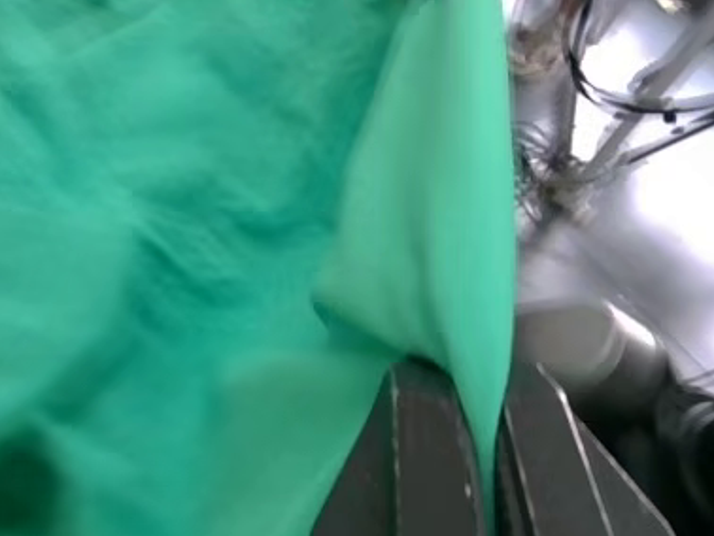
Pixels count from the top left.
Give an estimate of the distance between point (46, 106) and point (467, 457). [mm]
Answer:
about 194 mm
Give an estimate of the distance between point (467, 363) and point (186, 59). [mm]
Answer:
about 214 mm
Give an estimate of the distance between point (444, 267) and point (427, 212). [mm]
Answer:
about 12 mm
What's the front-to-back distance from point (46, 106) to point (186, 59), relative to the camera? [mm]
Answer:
about 38 mm
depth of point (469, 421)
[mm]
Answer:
about 72 mm
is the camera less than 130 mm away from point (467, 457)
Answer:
yes
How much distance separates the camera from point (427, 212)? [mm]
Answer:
about 93 mm
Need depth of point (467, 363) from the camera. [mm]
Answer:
about 74 mm
